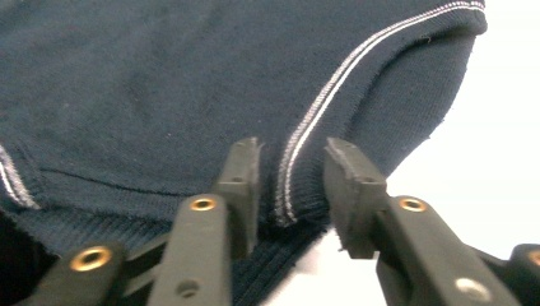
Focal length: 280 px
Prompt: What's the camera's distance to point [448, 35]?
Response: 6.9 inches from the camera.

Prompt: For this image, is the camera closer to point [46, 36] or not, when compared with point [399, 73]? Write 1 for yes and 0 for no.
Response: 0

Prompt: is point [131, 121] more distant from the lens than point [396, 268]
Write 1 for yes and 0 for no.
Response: 1

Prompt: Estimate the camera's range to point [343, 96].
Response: About 5.3 inches from the camera.

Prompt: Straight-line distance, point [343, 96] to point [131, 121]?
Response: Looks like 4.4 inches.

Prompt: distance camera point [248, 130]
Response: Around 5.3 inches.

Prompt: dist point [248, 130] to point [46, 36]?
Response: I get 8.3 inches.

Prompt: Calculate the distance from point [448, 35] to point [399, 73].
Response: About 2.1 inches, straight-line.

